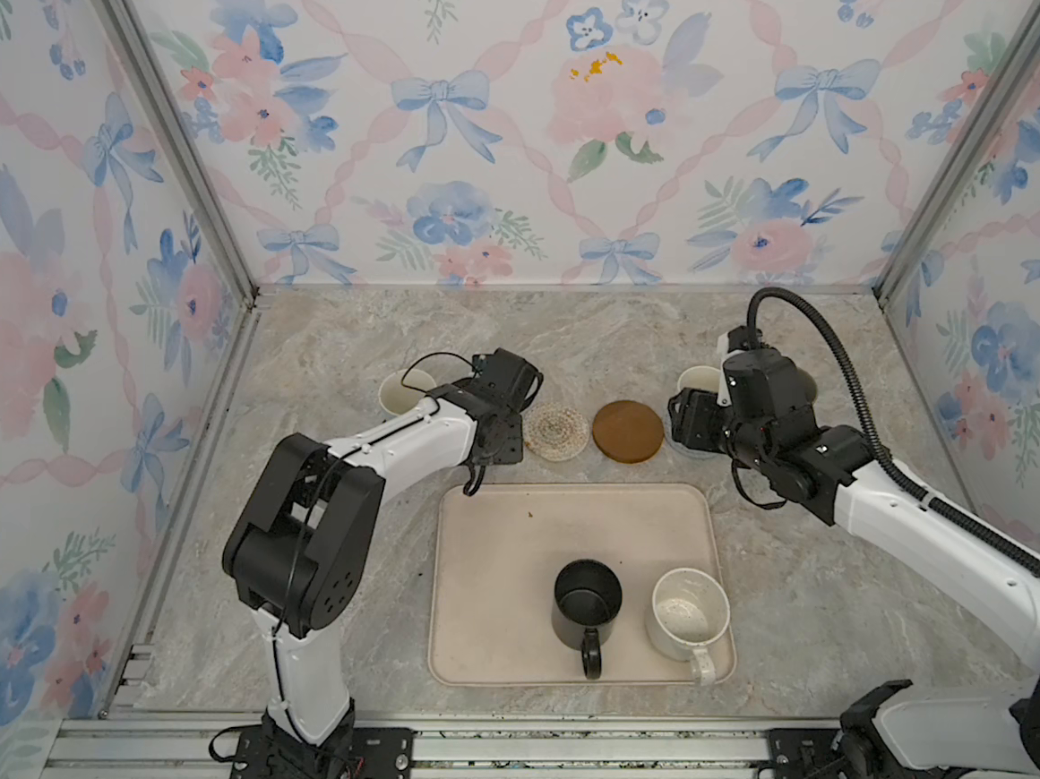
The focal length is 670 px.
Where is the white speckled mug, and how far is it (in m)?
(690, 608), 0.851 m
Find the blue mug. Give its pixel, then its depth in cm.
(412, 384), 71.3 cm
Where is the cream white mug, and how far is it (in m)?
(694, 378), 1.107 m
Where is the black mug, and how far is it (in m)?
(587, 599), 0.859 m
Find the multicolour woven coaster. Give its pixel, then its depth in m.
(557, 433), 1.026 m
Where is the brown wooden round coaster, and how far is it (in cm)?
(628, 431), 104.2 cm
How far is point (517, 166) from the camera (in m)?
1.067
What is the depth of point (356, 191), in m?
1.103
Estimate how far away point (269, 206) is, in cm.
112.4
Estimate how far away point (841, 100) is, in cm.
98.4
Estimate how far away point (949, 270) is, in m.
1.096
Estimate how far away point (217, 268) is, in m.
1.176
